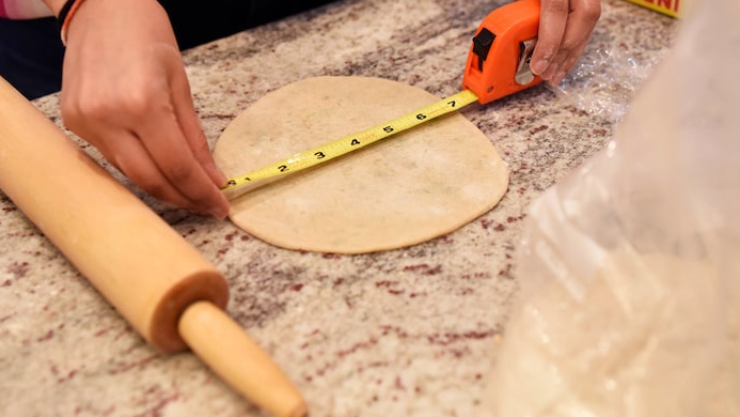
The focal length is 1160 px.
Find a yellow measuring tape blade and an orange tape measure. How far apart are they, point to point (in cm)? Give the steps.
Yellow measuring tape blade: pixel (355, 141), depth ≈ 80.3 cm
Orange tape measure: pixel (478, 85), depth ≈ 84.9 cm
Offset across the image ≈ 10.1 cm
Depth offset = 84.9 - 80.3 = 4.6 cm
Straight-line distance = √(offset across the image² + depth offset²) = √(10.1² + 4.6²) = 11.1 cm
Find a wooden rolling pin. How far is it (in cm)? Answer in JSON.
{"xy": [99, 224], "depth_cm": 68.1}
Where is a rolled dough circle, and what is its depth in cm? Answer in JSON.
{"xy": [361, 179], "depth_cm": 78.0}
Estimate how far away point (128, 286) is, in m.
0.66
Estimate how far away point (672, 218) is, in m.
0.64
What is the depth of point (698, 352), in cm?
62.1
